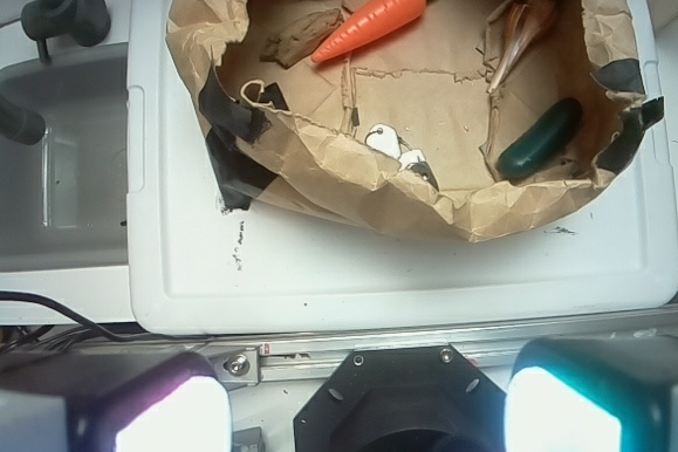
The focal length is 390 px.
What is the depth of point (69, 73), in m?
0.305
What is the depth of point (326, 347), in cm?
28.2
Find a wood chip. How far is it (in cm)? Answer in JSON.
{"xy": [302, 32], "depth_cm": 29.3}
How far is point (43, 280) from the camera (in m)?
0.297
